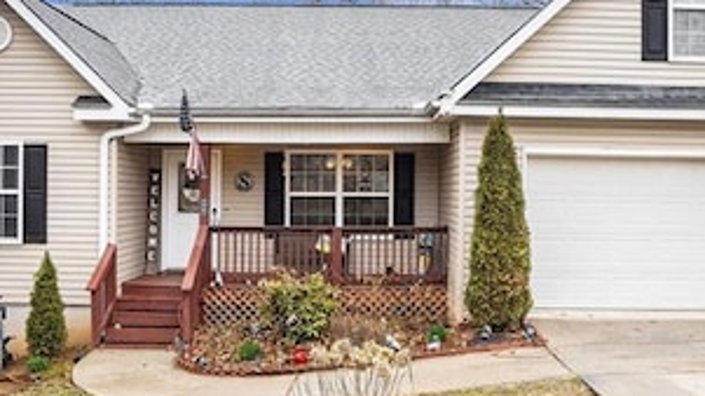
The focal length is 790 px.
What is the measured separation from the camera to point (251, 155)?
1343 centimetres

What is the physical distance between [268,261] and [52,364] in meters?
3.42

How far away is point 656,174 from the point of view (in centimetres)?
1131

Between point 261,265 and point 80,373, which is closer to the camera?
point 80,373

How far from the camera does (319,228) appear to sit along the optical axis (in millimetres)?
12097

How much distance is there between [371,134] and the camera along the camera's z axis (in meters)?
12.2

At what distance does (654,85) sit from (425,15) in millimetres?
6324

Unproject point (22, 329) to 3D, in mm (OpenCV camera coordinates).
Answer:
(-4924, 1952, 11807)

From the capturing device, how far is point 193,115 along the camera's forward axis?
1208 cm

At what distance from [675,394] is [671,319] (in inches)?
150

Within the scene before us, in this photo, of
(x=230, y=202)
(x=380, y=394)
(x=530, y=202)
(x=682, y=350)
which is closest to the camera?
(x=380, y=394)

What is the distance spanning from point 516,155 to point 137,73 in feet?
21.9

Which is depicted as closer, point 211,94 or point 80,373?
point 80,373

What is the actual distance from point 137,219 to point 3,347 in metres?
2.84

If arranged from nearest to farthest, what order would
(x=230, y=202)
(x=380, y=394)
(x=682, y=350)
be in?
1. (x=380, y=394)
2. (x=682, y=350)
3. (x=230, y=202)

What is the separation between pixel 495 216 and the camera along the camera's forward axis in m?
10.4

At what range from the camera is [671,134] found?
11.2 m

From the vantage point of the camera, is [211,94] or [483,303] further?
[211,94]

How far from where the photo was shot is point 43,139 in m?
11.8

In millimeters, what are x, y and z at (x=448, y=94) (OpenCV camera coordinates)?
(1325, -1425, 10867)

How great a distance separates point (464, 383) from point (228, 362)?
128 inches

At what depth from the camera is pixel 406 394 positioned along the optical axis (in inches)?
319

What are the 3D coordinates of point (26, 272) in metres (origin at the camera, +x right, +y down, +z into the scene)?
(-4.89, 1.12, 11.88)
